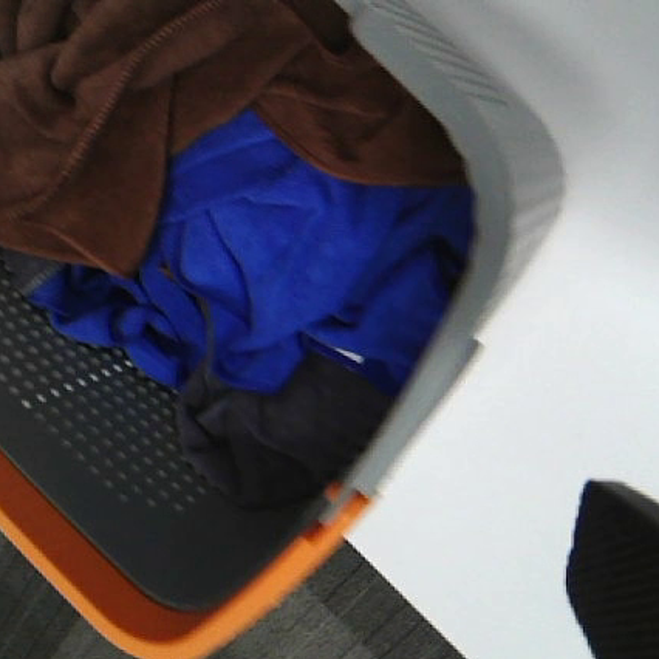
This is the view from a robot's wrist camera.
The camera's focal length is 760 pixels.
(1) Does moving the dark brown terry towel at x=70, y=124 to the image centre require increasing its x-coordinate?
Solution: yes
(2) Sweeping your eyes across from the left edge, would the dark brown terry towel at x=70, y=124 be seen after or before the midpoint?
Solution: before
